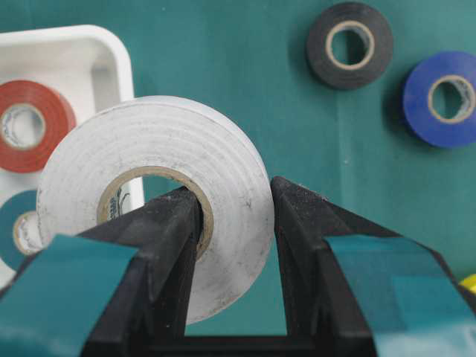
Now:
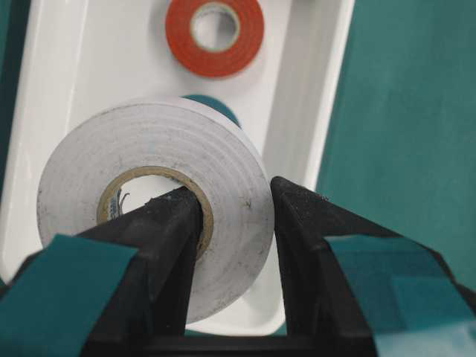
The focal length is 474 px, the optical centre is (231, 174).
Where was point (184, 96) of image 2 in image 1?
[15, 194]
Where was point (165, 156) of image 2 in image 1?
moved
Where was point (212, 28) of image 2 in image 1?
[28, 124]
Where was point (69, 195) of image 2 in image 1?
moved
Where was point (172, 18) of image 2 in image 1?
out of view
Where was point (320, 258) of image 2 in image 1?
on the gripper
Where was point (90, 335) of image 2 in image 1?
on the gripper
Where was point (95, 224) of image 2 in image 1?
moved
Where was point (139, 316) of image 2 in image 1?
on the gripper
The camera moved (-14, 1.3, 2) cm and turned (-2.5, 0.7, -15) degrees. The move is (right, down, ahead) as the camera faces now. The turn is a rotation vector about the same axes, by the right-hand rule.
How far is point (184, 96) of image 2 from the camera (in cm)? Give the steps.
In image 1: (15, 194)
Lens distortion: small
Without the rotation = (15, 194) rotated by (2.5, -0.7, 15) degrees = (13, 116)
Shift in x = 13 − 184 = -171 px
Pixels from centre = 13 − 231 = -218 px
Depth = (focal length × move right − pixels from centre × move ahead) ÷ shift = (474 × (-14) − (-218) × 2) ÷ (-171) = (-6636 − (-436)) ÷ (-171) = -6200 ÷ (-171) = 36.3 cm
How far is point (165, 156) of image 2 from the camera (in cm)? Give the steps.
In image 1: it moved, so can't triangulate
Estimated depth ≈ 13.6 cm
